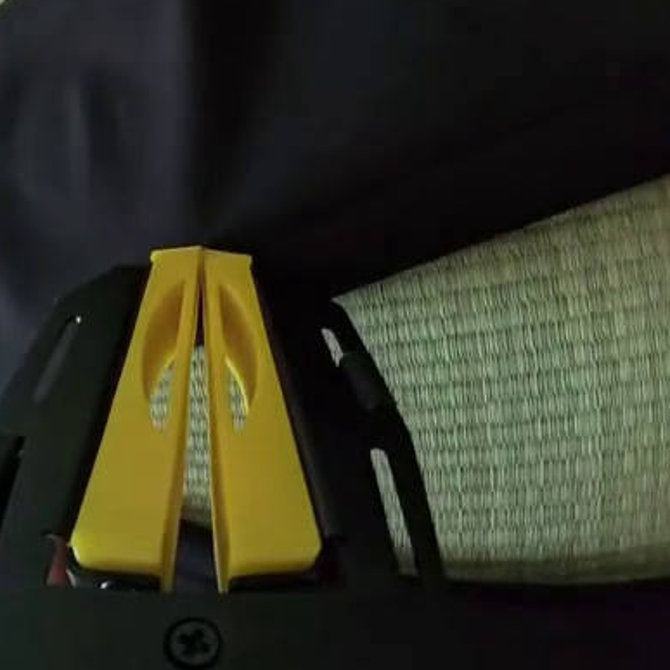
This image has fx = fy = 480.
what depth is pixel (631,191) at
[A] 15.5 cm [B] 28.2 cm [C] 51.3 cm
[A]

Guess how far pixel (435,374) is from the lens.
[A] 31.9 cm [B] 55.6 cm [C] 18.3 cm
[C]

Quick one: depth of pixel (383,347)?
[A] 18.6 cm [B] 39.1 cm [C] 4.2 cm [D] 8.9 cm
[A]

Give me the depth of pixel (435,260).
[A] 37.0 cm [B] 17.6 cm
[B]

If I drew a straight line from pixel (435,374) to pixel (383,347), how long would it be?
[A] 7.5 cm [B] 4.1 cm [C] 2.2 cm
[C]

